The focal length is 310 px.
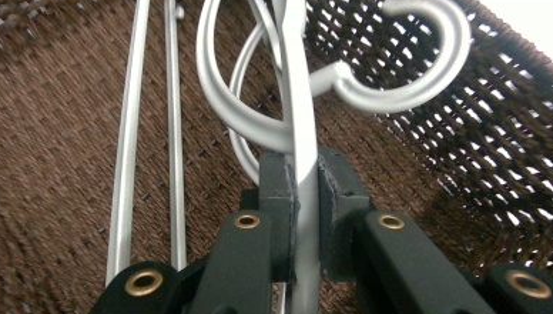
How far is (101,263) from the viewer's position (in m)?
0.201

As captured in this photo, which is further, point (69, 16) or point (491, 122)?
point (69, 16)

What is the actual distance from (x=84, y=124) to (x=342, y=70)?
203 mm

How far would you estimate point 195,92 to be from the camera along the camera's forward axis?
0.801ft

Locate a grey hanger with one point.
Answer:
(294, 102)

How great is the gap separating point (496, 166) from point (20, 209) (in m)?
0.309

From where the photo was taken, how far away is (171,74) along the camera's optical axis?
0.799 feet

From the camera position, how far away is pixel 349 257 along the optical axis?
0.079 meters

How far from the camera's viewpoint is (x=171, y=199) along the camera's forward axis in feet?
0.705

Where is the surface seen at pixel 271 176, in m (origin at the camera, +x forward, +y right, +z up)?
(0.090, -0.001, -0.006)

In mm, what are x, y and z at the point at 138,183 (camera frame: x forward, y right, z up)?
(220, -98, -19)

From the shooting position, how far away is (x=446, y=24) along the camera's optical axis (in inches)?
5.60

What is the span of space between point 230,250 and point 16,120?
253 mm

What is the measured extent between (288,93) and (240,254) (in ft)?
0.209

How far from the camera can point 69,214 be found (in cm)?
20.9

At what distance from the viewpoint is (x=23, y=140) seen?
223mm

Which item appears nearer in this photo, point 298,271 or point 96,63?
point 298,271

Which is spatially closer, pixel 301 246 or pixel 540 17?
pixel 301 246
